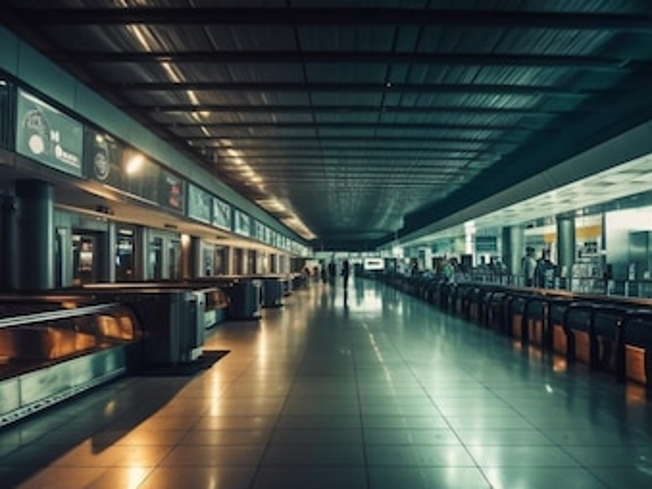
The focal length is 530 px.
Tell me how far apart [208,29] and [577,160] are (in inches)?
380

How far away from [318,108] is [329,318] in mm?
7349

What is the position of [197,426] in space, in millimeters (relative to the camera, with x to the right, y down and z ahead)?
(-1297, 1855, 5387)

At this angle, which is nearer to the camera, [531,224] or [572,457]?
[572,457]

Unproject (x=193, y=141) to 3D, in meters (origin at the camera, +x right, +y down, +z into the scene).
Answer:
(-3.72, -2.90, 15.36)

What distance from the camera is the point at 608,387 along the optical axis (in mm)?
6885

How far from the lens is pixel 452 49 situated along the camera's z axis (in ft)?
28.1

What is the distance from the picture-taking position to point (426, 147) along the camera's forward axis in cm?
1622

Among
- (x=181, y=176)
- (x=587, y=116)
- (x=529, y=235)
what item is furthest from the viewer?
(x=529, y=235)

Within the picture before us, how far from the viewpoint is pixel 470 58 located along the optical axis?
8.70 metres

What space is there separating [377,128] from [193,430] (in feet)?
33.5

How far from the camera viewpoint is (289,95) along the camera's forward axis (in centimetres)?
1119

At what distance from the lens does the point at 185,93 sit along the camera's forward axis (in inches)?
445

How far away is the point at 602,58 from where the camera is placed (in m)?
8.65

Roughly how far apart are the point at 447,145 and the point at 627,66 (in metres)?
7.12

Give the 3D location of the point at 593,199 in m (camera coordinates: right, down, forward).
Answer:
(9.36, -1.57, 17.96)

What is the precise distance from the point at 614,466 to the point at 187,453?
356 cm

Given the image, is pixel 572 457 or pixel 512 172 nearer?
pixel 572 457

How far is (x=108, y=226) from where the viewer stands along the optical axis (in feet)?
65.7

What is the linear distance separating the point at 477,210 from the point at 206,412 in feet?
67.3

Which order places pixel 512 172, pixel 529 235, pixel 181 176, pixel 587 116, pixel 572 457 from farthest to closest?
pixel 529 235
pixel 512 172
pixel 181 176
pixel 587 116
pixel 572 457

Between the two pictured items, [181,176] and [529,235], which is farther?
[529,235]

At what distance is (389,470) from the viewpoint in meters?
4.06
